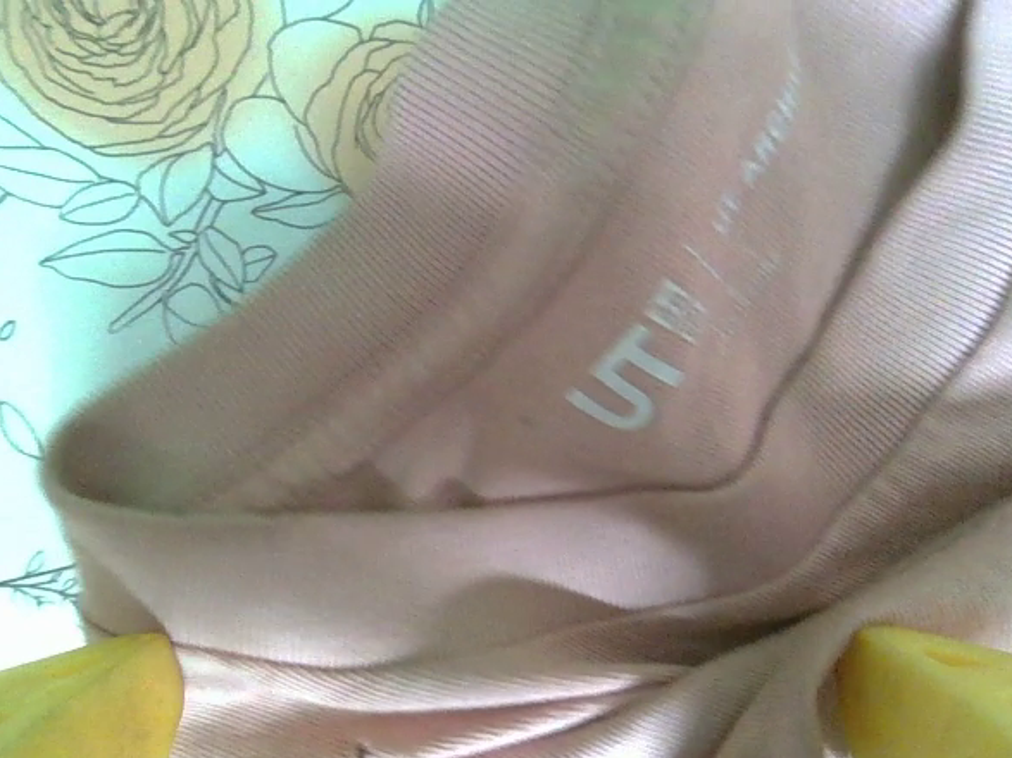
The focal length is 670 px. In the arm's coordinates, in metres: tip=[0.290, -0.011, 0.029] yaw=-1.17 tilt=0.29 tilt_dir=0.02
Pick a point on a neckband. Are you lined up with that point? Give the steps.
Neckband: pixel (454, 369)
Spot straight below the gripper: (503, 651)
Gap right in the image ~ -0.005 m
Gap up in the image ~ 0.040 m
Image right, in the arm's axes = (cos(yaw), sin(yaw)) = (cos(-1.17), sin(-1.17)) = (0.390, -0.921)
Image up, in the arm's axes = (-sin(yaw), cos(yaw)) = (0.921, 0.390)
Move = gap right * image right + gap up * image up = -0.005 * (0.390, -0.921) + 0.040 * (0.921, 0.390) = (0.035, 0.020) m
Goal = tip + move = (0.290, -0.011) + (0.035, 0.020) = (0.325, 0.009) m
Length of the move = sqrt(0.035**2 + 0.020**2) = 0.040 m
Lined up (within 0.02 m)? 0.040 >= 0.02, so no
